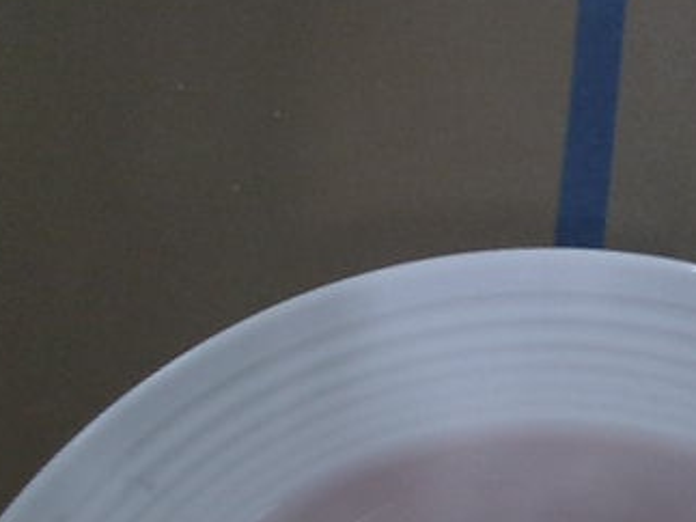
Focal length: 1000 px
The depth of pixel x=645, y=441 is 16.3cm.
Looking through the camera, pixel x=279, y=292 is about 20.3cm away.
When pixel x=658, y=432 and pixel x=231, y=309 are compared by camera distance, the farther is pixel x=231, y=309.
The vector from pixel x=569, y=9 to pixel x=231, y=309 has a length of 9.4cm.
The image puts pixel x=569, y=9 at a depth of 21.1cm.
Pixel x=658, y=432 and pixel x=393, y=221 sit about 7.0cm from each other.
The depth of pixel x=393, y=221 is 20.4cm.
